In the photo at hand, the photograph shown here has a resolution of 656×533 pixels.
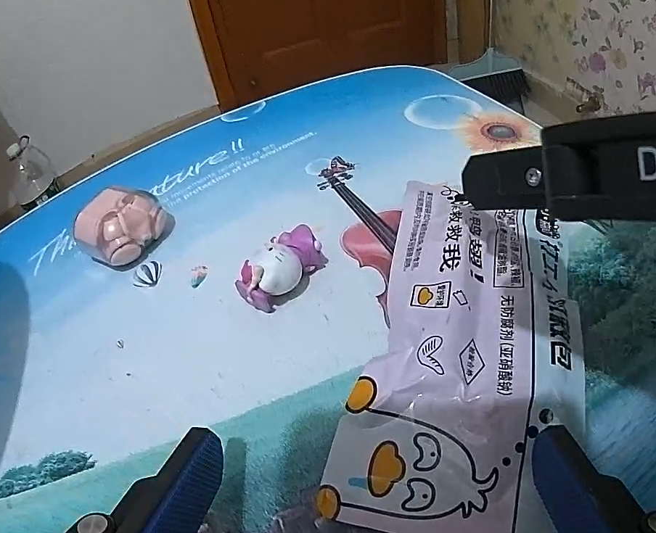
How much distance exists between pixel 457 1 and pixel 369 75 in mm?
1363

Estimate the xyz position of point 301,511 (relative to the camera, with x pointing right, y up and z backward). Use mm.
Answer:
(-8, -65, -107)

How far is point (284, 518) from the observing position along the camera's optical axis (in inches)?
4.19

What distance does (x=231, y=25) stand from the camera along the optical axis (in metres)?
1.261

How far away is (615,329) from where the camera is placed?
0.128 m

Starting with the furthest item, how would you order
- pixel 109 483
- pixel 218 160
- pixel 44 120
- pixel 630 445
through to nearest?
pixel 44 120
pixel 218 160
pixel 109 483
pixel 630 445

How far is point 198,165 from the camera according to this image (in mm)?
258

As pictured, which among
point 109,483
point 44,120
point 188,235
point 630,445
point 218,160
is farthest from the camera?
point 44,120

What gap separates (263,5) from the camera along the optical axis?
124.8 centimetres

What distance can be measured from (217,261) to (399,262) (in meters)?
0.081

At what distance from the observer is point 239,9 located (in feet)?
4.041

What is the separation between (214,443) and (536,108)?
56.80 inches

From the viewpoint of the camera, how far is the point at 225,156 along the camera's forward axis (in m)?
0.259

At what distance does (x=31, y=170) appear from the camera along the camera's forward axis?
3.980 feet

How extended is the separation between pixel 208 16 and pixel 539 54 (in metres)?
1.036

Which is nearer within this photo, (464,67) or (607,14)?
(607,14)

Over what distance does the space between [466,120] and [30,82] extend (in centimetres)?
144.5

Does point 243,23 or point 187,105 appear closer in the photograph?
point 243,23

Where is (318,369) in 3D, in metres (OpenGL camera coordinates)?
(-0.003, -0.033, -0.143)

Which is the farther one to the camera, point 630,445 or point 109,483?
point 109,483

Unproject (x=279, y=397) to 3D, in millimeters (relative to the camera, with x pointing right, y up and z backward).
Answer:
(-16, -41, -138)

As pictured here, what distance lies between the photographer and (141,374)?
0.505 feet

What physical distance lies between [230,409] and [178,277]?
0.074 m
